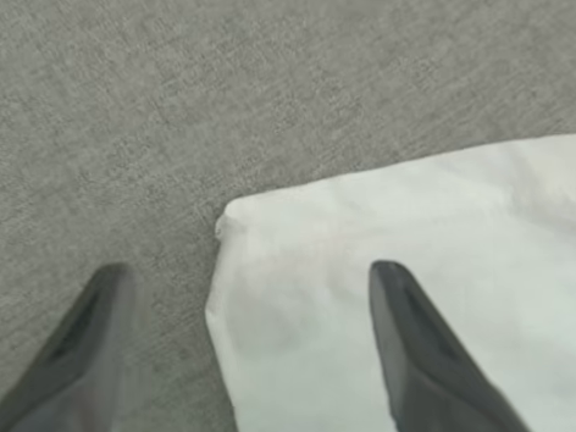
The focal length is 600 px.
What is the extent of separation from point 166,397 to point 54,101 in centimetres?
8.1

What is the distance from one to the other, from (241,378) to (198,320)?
18 millimetres

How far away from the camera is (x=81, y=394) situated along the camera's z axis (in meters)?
0.074

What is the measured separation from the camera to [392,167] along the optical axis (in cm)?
15.2

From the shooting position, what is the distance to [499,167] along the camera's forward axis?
15.3cm

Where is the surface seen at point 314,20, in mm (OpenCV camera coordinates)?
(7, -51, 158)

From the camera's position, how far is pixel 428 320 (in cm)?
8.9

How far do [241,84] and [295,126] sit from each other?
0.018 metres

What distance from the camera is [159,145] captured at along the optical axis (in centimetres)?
15.0

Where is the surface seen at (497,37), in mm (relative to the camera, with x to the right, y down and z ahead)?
(53, -46, 160)

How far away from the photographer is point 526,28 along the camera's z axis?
0.161 metres

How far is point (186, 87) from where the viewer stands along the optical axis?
153 mm

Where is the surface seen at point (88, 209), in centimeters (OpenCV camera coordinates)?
(-5.1, -0.2, 14.7)

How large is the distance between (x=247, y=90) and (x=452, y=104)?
5.2cm

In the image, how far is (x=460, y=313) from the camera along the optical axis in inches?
5.79

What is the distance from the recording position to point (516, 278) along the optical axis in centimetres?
14.9

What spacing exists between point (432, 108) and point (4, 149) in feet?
0.363

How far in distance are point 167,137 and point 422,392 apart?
3.80 inches
